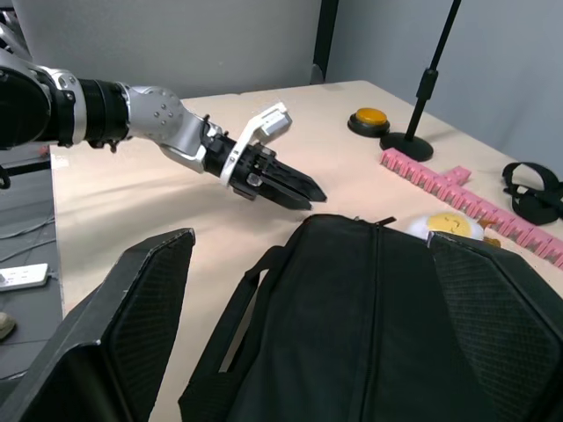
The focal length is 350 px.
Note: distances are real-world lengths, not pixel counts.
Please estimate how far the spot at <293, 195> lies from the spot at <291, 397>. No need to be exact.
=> ~22 centimeters
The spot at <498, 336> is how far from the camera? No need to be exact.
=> ~7 centimeters
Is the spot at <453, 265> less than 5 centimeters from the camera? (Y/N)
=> N
